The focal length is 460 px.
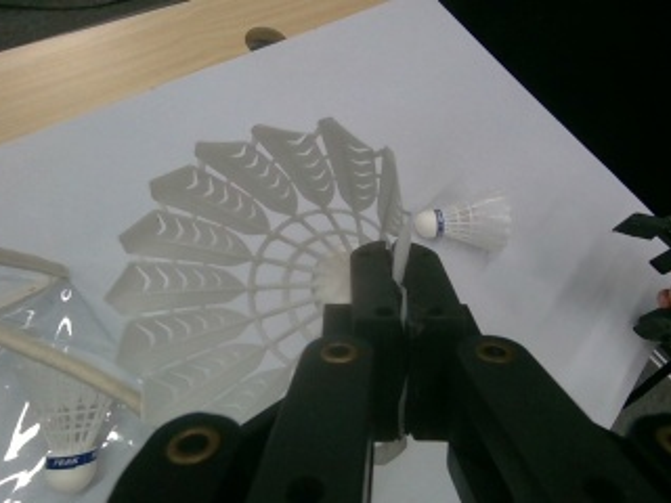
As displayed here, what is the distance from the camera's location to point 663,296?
0.420 m

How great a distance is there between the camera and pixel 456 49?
1.840 ft

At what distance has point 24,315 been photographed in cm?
30.1

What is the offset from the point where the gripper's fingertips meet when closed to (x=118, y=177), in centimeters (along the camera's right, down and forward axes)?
(-18.2, -6.6, 24.6)

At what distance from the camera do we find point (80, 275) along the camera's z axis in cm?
32.3

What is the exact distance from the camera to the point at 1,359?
0.947 feet

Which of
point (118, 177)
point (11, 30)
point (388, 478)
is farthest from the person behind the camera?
point (11, 30)

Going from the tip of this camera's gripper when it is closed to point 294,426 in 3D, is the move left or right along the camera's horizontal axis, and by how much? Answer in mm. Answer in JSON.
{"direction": "left", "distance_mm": 18}

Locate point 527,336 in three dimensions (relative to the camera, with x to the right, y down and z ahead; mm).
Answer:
(179, 79, 419)

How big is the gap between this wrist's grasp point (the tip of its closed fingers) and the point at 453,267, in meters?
0.328

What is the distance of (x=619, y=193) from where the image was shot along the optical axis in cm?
54.3

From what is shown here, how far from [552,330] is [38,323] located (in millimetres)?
424

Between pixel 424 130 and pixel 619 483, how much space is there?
471 mm

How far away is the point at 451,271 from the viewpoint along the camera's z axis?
42.2cm

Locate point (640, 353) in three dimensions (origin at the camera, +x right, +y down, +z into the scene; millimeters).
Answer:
(310, 103, 451)

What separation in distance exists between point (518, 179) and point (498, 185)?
0.034 m

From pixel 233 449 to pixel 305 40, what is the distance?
493 mm

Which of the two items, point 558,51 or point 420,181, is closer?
point 420,181

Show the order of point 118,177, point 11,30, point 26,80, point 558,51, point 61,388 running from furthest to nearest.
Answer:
point 11,30
point 558,51
point 26,80
point 118,177
point 61,388

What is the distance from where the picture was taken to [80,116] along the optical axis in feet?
1.211

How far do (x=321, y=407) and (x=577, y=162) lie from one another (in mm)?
580

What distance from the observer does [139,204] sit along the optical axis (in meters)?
0.355

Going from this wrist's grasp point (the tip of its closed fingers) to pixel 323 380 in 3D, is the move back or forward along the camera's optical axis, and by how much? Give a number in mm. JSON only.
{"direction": "back", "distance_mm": 46}

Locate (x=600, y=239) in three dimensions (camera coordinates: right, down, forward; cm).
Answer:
(29.8, -1.3, 50.1)

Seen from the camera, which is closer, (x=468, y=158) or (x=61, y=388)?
(x=61, y=388)

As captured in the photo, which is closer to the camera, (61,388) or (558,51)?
(61,388)

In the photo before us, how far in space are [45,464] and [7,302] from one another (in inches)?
4.16
